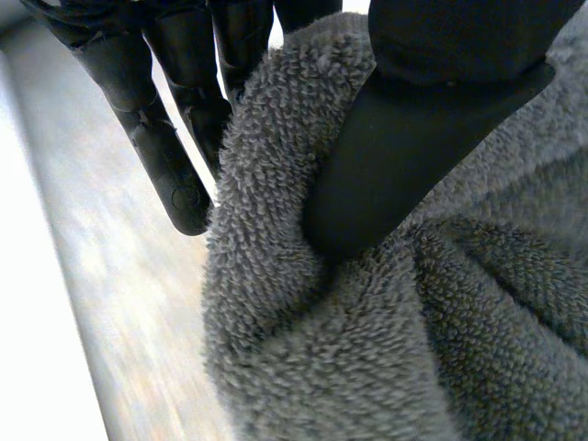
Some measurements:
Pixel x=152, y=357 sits 60.5 centimeters from the camera.
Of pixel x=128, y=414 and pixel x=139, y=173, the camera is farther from pixel x=139, y=173.
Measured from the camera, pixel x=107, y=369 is 61.8 centimeters away.
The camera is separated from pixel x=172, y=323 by 62.5 centimeters.
